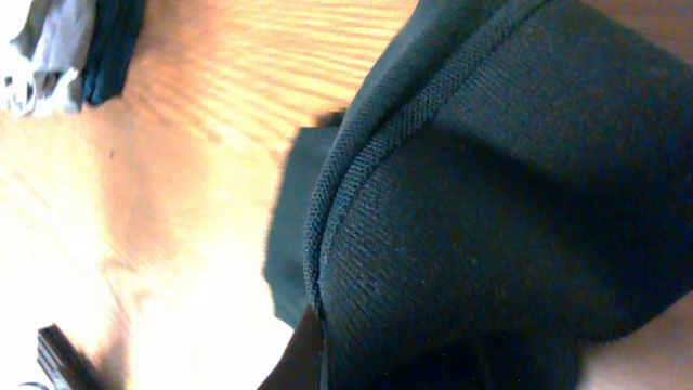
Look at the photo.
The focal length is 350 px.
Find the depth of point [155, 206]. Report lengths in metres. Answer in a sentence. The z-distance from the camera to point [155, 206] is 0.385 m.
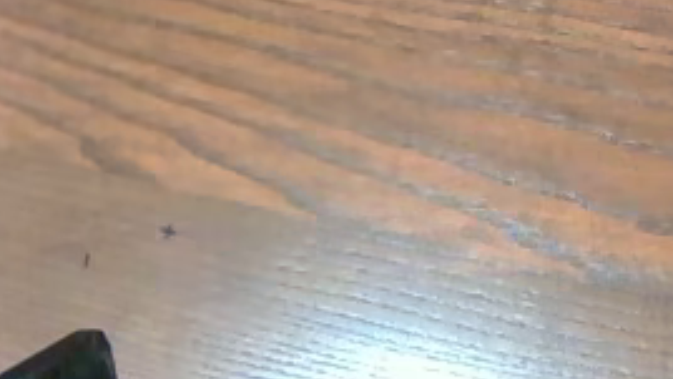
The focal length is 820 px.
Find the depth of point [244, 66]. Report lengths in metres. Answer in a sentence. The z-distance from the camera to point [244, 66] is 0.329 m.
